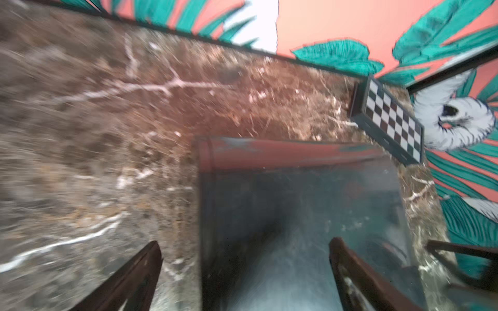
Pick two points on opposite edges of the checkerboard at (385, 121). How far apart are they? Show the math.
True span ≈ 25.7 cm
Edges: (355, 90), (421, 158)
Span in the image = sqrt((421 - 355)^2 + (158 - 90)^2) = 95 px
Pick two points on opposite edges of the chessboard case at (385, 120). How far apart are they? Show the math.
True span ≈ 26.5 cm
Edges: (354, 89), (424, 158)
Span in the image = sqrt((424 - 354)^2 + (158 - 89)^2) = 98 px
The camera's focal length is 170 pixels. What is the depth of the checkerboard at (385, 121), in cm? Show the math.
Depth = focal length * true span / span in the image = 170 * 25.7 / 95 = 46.0 cm
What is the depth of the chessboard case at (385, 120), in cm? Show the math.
Depth = focal length * true span / span in the image = 170 * 26.5 / 98 = 46.0 cm
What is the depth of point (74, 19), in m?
0.256
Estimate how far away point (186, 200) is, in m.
0.263
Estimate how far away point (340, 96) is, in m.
0.458
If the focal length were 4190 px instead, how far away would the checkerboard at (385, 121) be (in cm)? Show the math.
Depth = focal length * true span / span in the image = 4190 * 25.7 / 95 = 1133.5 cm
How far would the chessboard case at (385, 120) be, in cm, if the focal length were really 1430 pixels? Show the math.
Depth = focal length * true span / span in the image = 1430 * 26.5 / 98 = 386.7 cm
